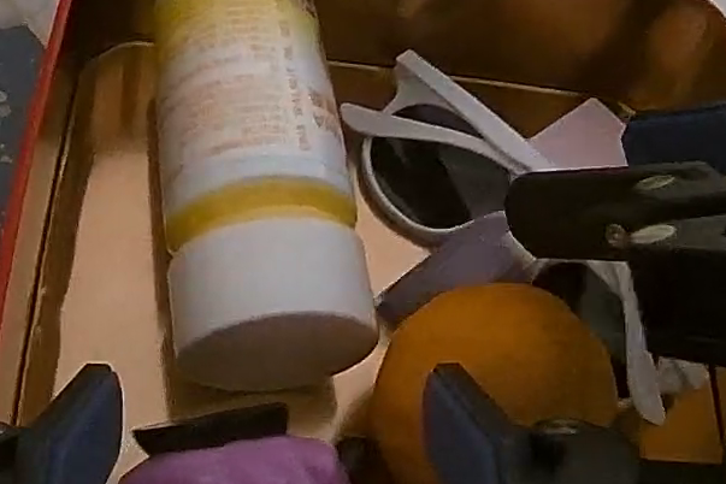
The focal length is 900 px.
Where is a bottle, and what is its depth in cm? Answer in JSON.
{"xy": [251, 151], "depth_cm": 20.0}
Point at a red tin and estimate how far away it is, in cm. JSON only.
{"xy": [28, 211], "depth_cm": 17.9}
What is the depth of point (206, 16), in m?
0.223
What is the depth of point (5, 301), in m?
0.160
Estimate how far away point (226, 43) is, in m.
0.217
